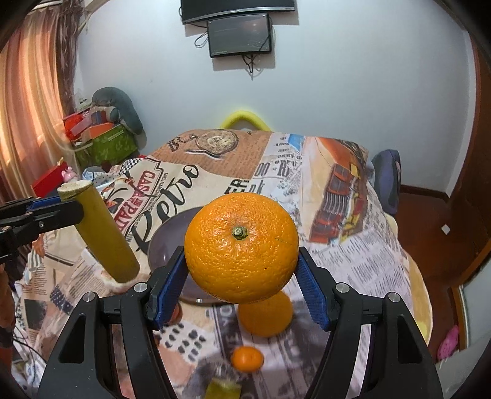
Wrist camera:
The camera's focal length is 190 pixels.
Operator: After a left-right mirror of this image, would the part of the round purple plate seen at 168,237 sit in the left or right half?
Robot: right
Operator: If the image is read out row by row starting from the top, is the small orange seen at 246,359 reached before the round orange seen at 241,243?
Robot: no
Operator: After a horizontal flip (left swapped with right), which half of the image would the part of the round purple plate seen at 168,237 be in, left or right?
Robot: right
